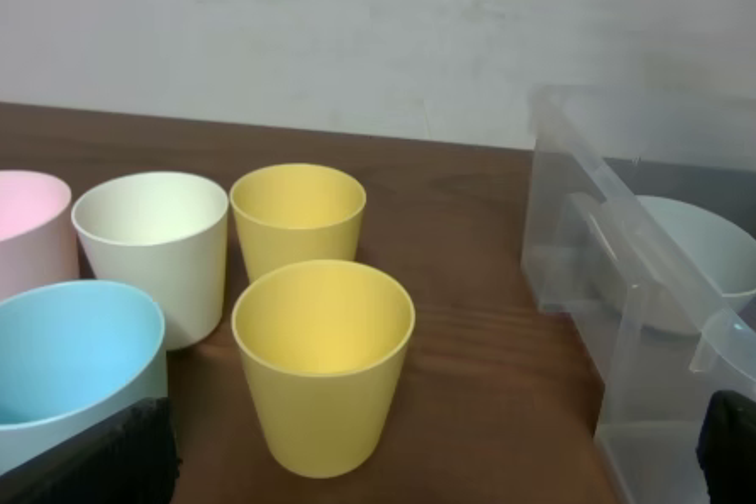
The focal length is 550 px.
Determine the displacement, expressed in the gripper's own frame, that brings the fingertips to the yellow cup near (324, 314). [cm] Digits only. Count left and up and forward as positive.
(5.1, -8.6, 15.5)

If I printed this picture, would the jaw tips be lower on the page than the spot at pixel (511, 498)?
no

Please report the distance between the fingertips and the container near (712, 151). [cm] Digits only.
38.3

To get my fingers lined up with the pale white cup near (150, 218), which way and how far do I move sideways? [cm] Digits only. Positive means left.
16.4

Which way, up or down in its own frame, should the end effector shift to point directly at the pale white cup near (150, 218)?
down

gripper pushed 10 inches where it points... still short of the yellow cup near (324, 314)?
no

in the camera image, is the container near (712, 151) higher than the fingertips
yes

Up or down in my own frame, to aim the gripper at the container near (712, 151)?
down

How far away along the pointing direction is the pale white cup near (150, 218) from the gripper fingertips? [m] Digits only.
0.223

